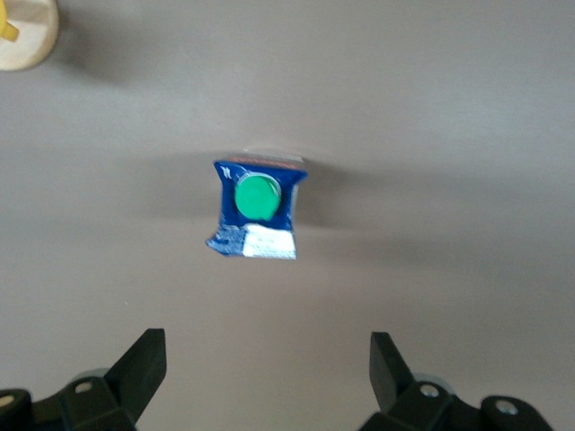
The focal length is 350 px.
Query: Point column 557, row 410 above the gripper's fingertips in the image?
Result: No.
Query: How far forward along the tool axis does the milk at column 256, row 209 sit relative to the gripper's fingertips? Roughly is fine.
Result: About 9 cm along the axis.
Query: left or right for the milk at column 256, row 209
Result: That's left.
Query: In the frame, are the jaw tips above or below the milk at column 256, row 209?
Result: In the frame, the jaw tips are below the milk at column 256, row 209.
